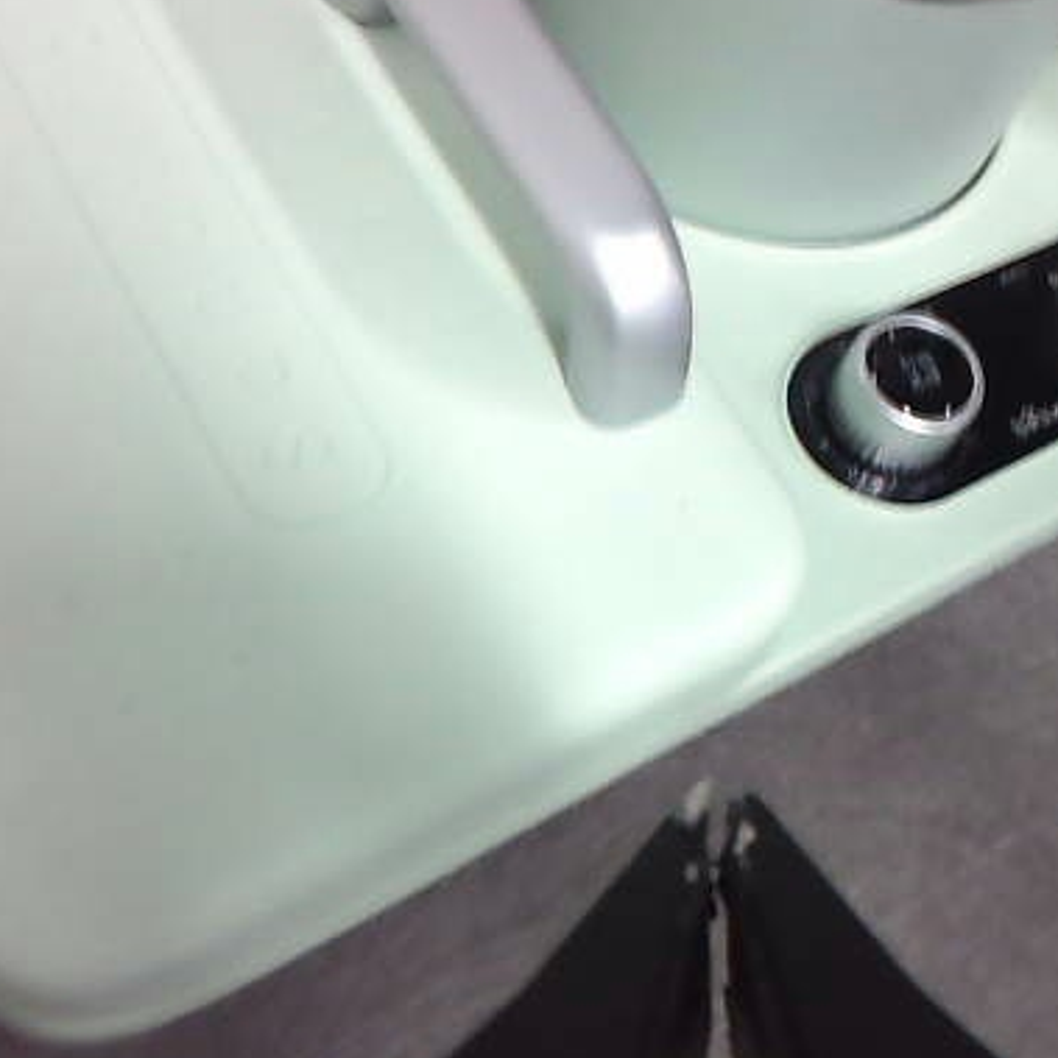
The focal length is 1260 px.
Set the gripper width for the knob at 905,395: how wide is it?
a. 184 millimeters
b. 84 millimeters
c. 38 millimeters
c
